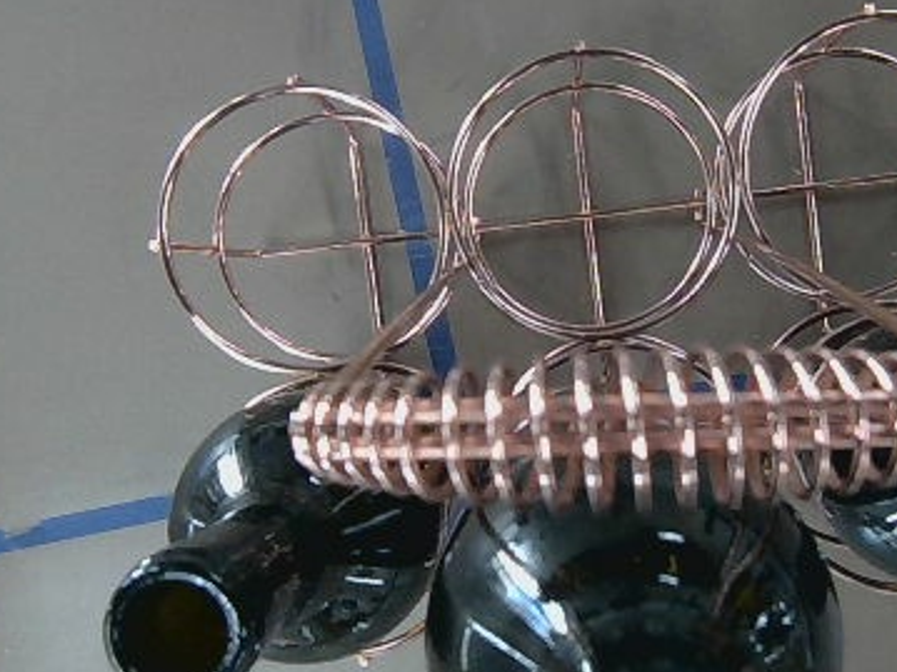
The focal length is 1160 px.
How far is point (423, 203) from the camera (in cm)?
45.9
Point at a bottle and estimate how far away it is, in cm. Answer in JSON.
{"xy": [283, 565], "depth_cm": 23.7}
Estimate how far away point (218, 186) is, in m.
0.458
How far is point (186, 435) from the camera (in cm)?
46.5
